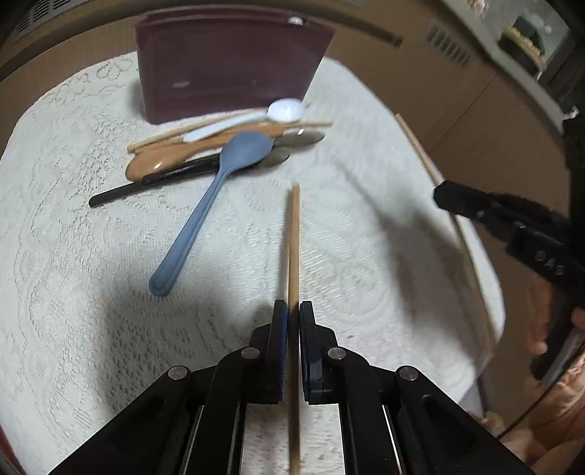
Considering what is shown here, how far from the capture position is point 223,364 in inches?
2.70

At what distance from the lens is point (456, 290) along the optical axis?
0.658 feet

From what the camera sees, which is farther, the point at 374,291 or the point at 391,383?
the point at 374,291

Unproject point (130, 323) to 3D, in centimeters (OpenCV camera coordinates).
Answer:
(-9.9, 5.2, 11.1)

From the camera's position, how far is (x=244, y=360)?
0.235 feet

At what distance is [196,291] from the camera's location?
134 mm

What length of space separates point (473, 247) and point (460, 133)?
2.093 ft

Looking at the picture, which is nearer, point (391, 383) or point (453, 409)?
point (453, 409)

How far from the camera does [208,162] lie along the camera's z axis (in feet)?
0.550

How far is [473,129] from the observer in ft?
1.833

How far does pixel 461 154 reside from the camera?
25.07 inches

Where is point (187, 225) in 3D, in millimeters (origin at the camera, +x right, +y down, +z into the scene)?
(-70, -9, 146)

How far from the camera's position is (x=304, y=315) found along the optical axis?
0.340 feet

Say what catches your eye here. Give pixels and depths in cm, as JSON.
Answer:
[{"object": "wooden spoon", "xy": [165, 160], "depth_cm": 16.0}, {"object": "wooden chopstick", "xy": [293, 239], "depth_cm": 15.9}]

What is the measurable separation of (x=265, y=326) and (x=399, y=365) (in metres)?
0.123

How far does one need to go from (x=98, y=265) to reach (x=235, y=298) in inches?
3.93

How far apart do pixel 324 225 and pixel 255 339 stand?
11.4 centimetres

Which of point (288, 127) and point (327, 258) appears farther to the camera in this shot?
point (288, 127)
